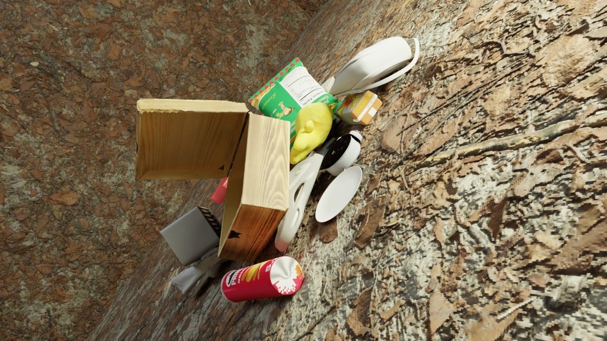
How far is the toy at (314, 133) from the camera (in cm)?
107.8
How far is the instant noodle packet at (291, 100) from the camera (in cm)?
123.0
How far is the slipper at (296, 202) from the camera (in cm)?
97.3
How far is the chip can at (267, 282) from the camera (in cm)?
84.8
